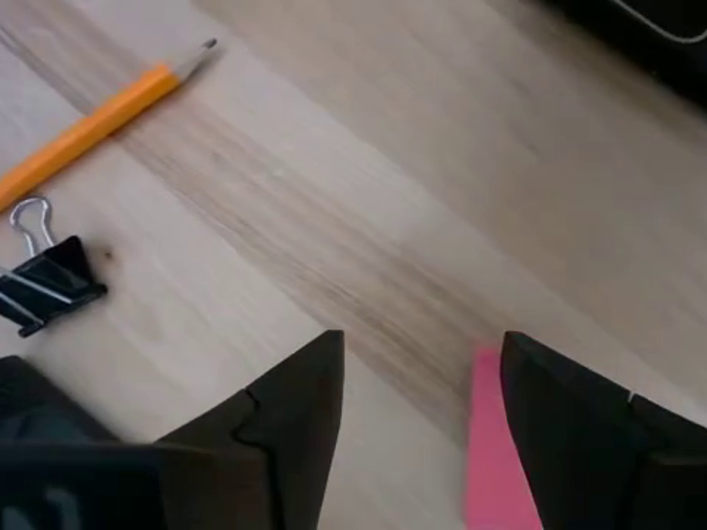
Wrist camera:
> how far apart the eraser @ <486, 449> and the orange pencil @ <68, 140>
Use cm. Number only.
15.3
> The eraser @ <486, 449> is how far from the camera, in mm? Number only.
120
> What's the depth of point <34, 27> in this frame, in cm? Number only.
15.9
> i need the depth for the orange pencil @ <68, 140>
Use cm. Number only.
15.2
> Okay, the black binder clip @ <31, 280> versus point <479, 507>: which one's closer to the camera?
point <479, 507>
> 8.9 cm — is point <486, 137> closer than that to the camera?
No.
